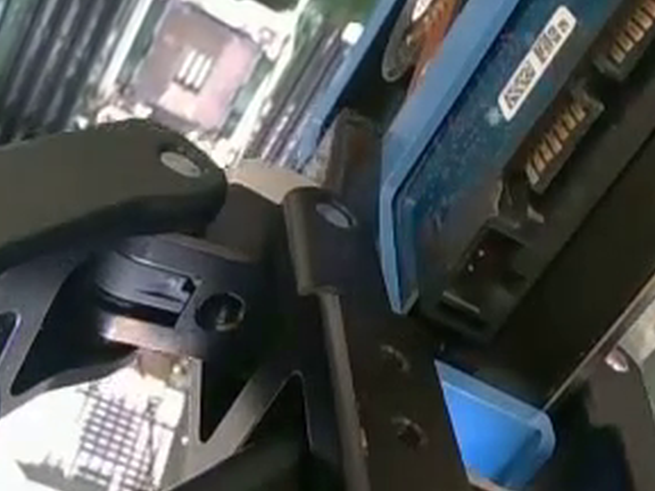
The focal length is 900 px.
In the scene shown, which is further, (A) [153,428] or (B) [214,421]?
(A) [153,428]

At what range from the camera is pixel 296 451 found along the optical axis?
0.287 ft

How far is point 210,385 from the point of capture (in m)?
0.11

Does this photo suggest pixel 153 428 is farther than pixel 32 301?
Yes

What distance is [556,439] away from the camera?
11.3 cm

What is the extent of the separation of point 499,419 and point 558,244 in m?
0.02

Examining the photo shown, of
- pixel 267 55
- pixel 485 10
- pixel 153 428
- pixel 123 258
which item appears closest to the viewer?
pixel 123 258

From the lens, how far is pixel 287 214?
0.12 metres

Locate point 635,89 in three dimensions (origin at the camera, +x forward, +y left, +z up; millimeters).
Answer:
(95, -33, 17)

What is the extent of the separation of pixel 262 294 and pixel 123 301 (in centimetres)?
1.6

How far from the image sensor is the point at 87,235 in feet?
0.31

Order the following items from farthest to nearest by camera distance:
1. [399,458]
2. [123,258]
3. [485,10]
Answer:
[485,10] > [123,258] > [399,458]

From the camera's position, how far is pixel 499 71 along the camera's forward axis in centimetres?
11.7

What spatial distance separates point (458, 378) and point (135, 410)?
51.7 centimetres

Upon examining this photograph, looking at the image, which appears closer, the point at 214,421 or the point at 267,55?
the point at 214,421

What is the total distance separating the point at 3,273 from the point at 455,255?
0.05 meters

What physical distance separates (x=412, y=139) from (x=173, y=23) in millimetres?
350

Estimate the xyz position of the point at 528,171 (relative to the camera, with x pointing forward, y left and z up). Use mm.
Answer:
(103, -23, 9)

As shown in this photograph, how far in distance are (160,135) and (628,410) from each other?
67 millimetres

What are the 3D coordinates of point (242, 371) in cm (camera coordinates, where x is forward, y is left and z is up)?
(11.3, 1.0, -1.6)

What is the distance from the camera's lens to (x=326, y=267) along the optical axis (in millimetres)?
105

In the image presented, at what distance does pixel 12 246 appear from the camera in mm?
86

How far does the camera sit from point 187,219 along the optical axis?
0.346ft
